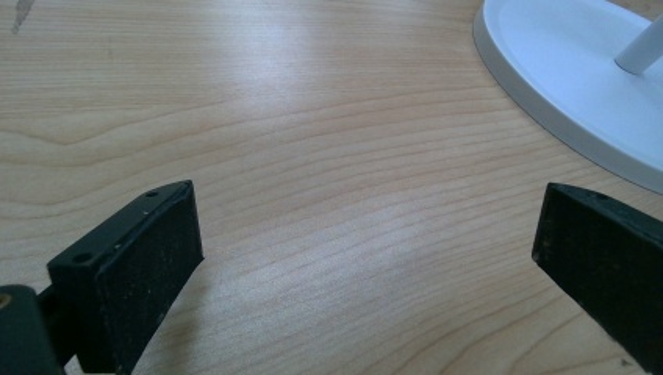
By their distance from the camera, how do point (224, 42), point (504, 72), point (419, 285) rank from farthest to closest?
point (504, 72) → point (224, 42) → point (419, 285)

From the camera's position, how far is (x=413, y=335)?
107 millimetres

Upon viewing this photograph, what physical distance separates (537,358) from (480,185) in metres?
0.070

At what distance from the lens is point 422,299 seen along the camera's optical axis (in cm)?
11.4

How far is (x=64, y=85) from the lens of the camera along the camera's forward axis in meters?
0.135

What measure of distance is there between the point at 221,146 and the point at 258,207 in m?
0.031

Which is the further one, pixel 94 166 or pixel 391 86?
pixel 391 86

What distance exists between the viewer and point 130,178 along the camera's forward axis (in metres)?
0.117

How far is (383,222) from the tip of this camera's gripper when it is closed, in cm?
2.3

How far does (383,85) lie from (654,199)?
5.87 inches

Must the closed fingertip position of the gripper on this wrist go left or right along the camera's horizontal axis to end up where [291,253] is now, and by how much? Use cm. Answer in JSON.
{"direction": "left", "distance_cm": 2.3}

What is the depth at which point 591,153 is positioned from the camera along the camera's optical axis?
6.91 inches

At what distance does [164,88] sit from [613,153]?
0.713 feet

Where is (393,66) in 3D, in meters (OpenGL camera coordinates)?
(0.034, 0.068, -0.189)

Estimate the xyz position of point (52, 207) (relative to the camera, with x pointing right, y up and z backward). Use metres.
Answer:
(-0.088, -0.006, -0.107)

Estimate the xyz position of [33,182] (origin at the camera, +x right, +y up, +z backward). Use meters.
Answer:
(-0.097, 0.002, -0.110)

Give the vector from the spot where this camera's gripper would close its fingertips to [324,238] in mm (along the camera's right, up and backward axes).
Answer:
(-12, -16, -8)

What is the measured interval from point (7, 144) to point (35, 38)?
0.199 feet

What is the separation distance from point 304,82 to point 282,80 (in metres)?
0.011

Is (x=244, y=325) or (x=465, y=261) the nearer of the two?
(x=244, y=325)

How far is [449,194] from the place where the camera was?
0.144 metres

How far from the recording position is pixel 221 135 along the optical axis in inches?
5.37

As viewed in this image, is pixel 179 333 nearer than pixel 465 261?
Yes

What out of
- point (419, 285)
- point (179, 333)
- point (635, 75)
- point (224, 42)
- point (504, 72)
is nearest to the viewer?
point (179, 333)

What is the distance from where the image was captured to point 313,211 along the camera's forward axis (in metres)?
0.125

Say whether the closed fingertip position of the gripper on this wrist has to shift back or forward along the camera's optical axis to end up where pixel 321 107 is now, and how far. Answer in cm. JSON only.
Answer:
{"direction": "forward", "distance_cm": 4.6}

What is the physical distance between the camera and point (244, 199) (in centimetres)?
12.2
